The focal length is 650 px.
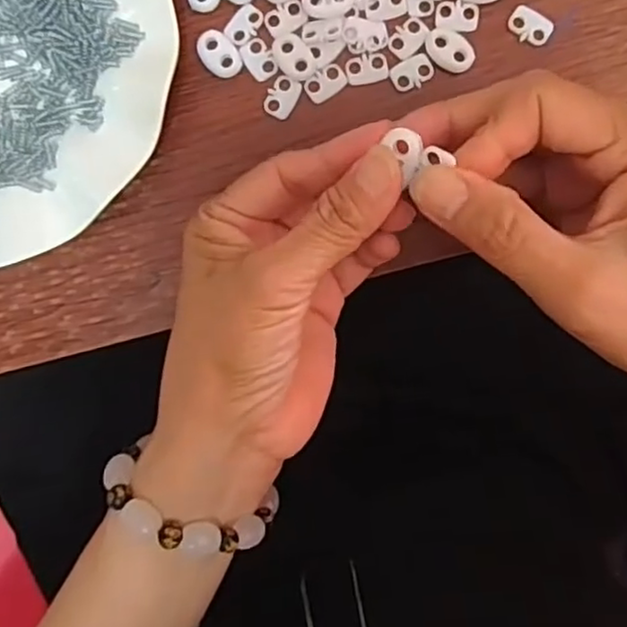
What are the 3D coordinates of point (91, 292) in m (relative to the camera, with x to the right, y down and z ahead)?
(-0.102, -0.012, 0.299)

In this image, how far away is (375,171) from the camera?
20.8cm

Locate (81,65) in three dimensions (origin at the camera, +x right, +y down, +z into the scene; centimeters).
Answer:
(-10.2, -10.8, 26.5)

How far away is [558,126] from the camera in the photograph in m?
0.196

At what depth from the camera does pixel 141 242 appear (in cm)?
29.5

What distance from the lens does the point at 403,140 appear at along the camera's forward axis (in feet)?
0.690

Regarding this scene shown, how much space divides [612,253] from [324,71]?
145 millimetres

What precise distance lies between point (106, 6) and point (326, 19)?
9.6cm

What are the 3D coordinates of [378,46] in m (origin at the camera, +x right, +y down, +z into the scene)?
(0.029, -0.118, 0.269)

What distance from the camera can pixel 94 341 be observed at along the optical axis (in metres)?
0.302

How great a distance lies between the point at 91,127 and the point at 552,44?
8.12 inches

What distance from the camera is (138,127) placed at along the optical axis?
0.263 meters

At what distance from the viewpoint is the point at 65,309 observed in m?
0.300

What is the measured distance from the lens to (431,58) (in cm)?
26.9

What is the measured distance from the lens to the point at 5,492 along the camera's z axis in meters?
0.428

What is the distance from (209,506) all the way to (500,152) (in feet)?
0.501
